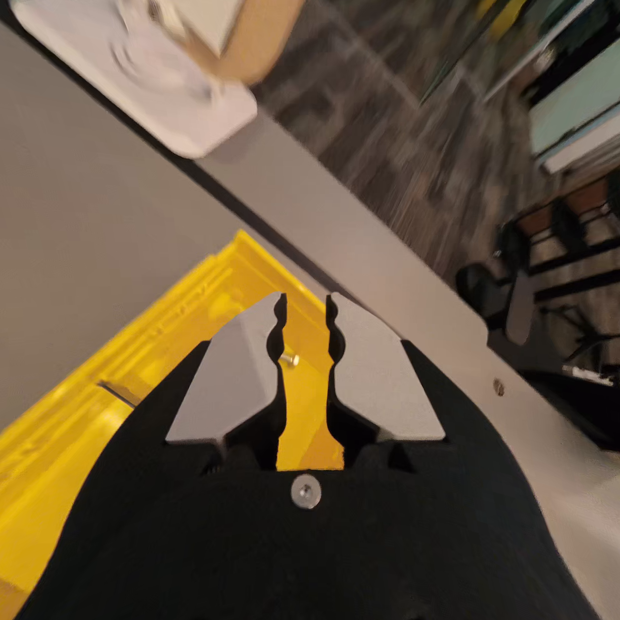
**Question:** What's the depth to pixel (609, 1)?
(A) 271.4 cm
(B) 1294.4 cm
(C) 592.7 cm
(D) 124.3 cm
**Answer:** (A) 271.4 cm

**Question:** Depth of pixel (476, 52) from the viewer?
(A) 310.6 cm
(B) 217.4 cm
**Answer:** (A) 310.6 cm

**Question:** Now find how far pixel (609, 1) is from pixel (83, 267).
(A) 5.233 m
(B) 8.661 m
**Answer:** (A) 5.233 m

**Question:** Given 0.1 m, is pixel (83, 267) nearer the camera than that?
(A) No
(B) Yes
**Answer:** (A) No

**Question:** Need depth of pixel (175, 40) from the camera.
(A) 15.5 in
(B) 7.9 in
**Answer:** (B) 7.9 in

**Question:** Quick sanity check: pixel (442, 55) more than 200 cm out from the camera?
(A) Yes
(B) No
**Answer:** (A) Yes

